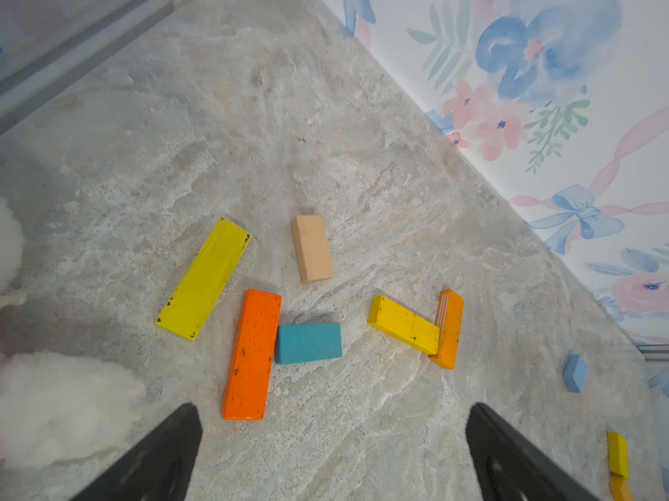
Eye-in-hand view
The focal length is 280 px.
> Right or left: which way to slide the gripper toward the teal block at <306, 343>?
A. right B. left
B
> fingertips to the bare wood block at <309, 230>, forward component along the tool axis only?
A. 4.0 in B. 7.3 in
B
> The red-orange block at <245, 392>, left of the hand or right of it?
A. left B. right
A
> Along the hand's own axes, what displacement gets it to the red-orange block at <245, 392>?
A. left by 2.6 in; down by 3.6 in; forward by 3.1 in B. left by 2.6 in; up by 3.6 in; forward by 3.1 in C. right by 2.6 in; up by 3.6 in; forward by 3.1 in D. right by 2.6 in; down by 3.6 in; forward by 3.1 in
A
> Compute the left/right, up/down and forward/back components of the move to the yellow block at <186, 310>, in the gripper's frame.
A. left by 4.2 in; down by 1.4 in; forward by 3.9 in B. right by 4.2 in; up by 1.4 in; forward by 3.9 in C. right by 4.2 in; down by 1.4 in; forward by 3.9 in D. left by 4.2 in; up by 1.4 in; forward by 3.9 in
A
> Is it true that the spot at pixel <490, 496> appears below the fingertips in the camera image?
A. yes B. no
A
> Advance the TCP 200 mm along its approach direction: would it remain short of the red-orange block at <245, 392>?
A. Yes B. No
B
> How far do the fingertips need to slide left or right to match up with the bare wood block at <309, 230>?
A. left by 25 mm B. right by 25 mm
A
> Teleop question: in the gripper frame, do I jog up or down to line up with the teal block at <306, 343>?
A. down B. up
A
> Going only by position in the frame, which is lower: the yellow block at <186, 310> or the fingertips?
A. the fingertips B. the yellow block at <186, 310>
A
